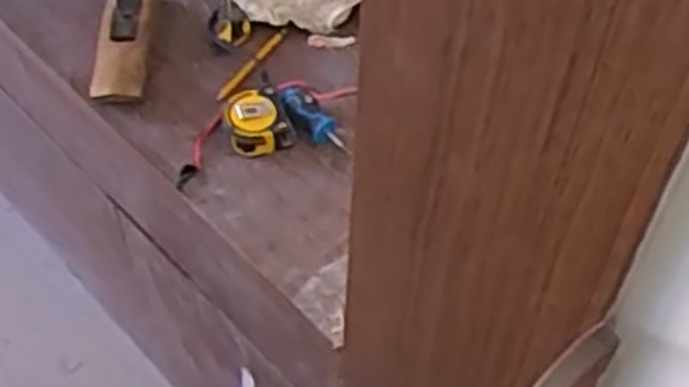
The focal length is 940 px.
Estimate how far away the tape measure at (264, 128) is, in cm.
97.6
